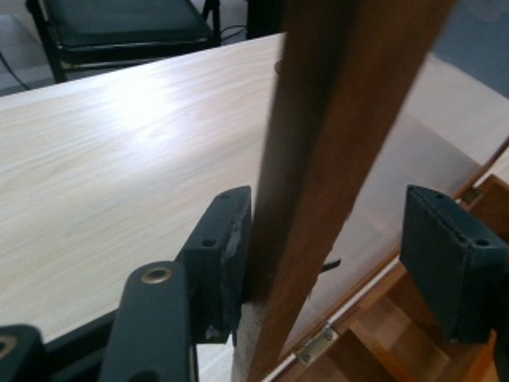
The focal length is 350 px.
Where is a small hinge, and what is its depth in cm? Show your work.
Pixel: (318, 344)
Opposite edges: (301, 361), (332, 330)
Apparent span = √((332 - 301)² + (361 - 330)²) = 44 px
True span ≈ 2.2 cm
Distance = focal length × true span / apparent span = 350 × 2.2 / 44 = 17.5 cm
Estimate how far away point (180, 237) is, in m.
0.26
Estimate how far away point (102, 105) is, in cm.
33.2
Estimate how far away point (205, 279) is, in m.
0.07
